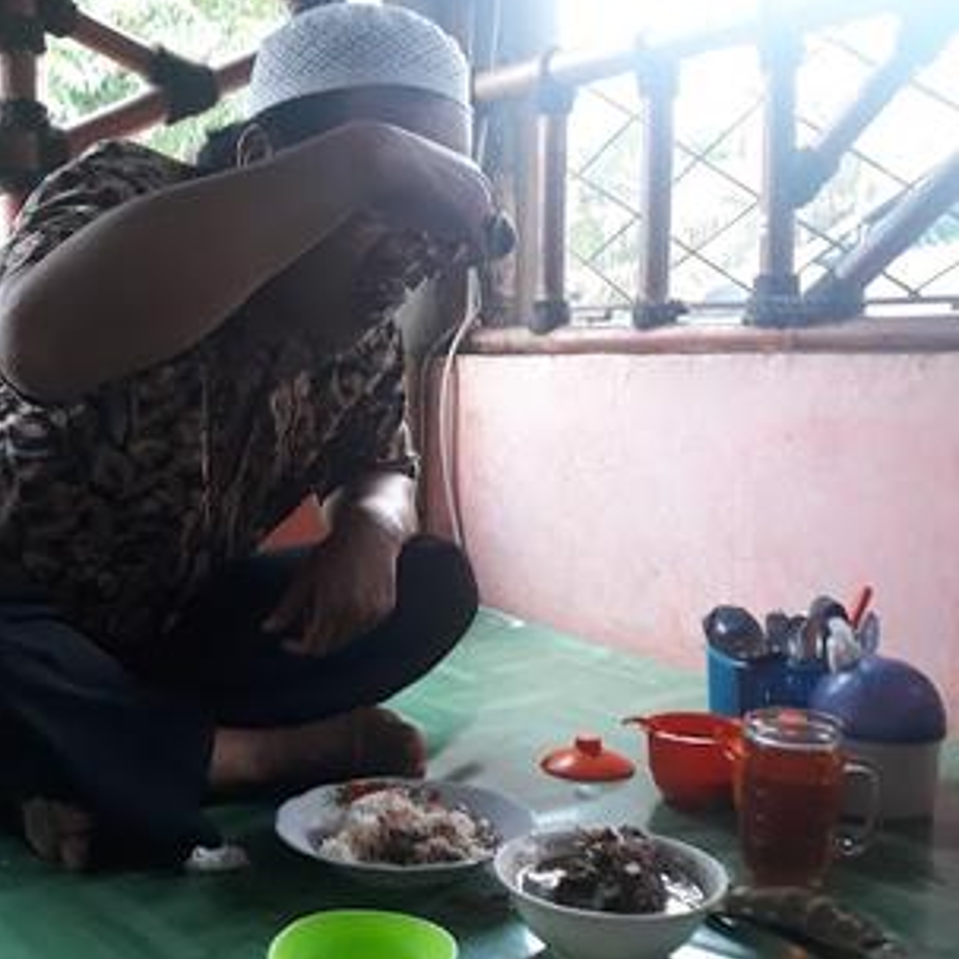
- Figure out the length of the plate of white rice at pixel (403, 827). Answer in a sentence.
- That's around 21 centimeters.
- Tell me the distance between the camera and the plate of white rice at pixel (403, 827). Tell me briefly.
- 148 centimeters.
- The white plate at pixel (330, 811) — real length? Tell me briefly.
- Roughly 22 centimeters.
